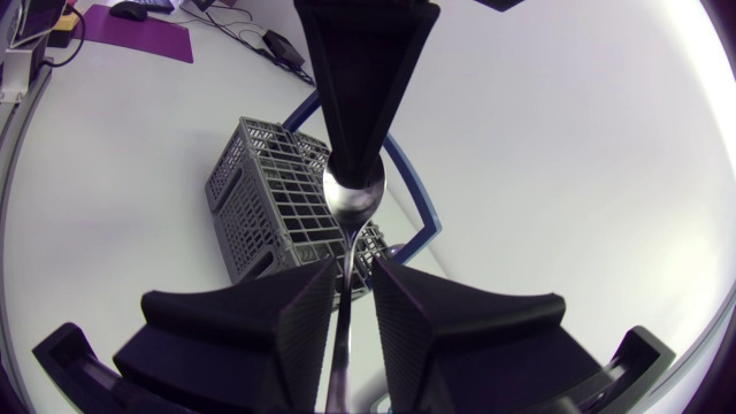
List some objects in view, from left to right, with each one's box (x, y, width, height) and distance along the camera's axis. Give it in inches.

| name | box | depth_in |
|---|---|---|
| gray plastic cutlery basket | [206, 117, 182, 189] | 8.7 |
| black power adapter | [262, 30, 43, 38] | 36.1 |

